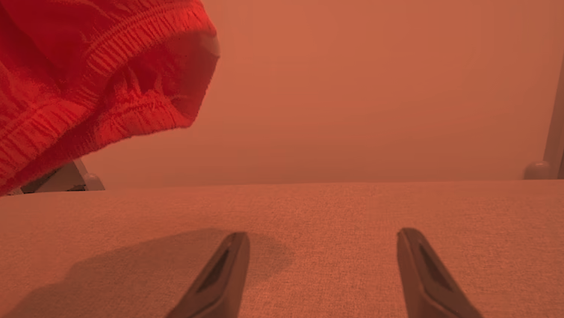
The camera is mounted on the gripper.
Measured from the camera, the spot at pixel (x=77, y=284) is 0.312 m away.
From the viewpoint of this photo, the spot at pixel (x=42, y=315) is 0.285 m away.
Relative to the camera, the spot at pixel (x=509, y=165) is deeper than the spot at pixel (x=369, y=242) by 0.292 m.
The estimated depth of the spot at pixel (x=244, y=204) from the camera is 0.390 m.
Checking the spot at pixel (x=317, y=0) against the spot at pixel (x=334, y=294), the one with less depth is the spot at pixel (x=334, y=294).
